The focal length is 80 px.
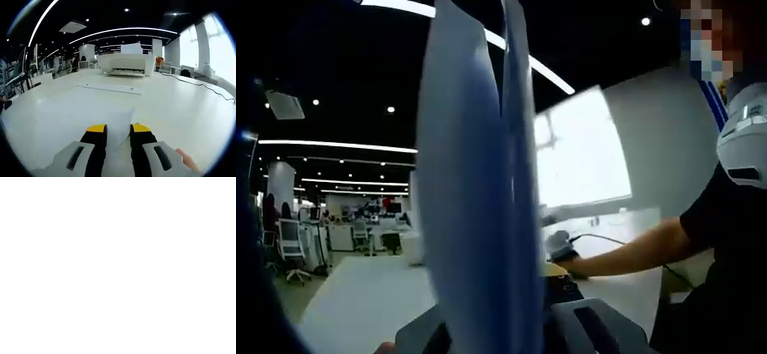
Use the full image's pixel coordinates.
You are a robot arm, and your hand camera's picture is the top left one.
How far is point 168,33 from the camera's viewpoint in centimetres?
303.9

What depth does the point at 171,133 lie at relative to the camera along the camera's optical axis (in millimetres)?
92

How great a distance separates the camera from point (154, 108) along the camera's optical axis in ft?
0.548

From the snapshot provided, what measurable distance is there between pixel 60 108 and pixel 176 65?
5.025m

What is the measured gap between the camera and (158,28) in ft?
8.183

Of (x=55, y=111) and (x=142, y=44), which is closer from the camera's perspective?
(x=55, y=111)

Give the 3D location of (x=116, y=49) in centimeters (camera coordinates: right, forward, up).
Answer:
(-15.0, 550.1, 308.4)

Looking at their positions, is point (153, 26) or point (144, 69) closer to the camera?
point (144, 69)

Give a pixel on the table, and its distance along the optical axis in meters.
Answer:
(177, 106), 0.163 meters

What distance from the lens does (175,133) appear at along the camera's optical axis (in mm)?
90

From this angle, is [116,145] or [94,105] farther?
[94,105]

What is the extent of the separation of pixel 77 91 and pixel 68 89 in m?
0.058

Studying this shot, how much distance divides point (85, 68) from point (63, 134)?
3.106 metres

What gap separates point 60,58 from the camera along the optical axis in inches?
171.59

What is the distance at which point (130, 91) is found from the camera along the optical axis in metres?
0.261

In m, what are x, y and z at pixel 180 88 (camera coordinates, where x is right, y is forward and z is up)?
(0.310, 0.298, 0.008)

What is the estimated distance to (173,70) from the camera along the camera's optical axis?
7.670 ft

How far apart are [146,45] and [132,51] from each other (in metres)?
5.837
